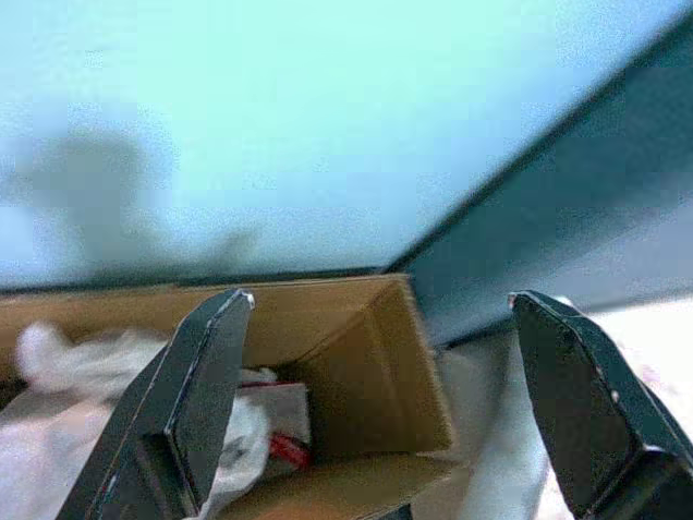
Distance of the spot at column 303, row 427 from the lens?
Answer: 65.9 cm
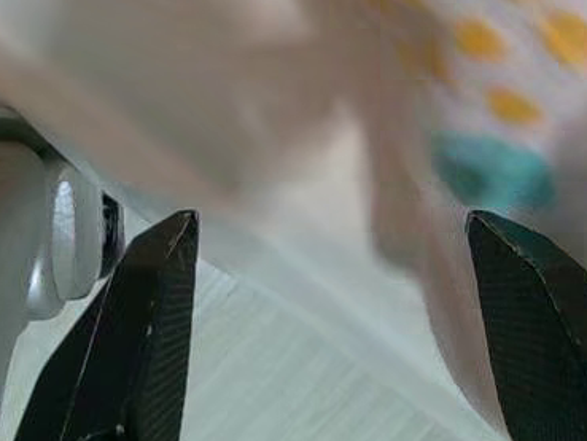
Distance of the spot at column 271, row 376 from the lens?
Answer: 70.0 cm
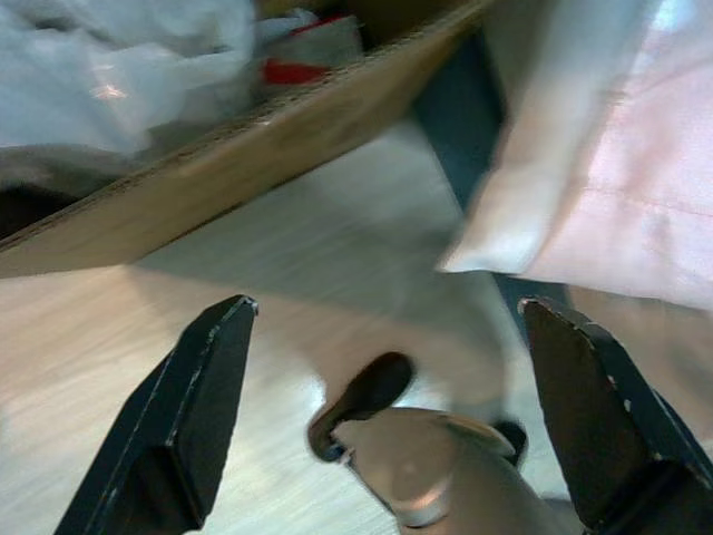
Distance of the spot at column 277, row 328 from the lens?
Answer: 62.8 cm
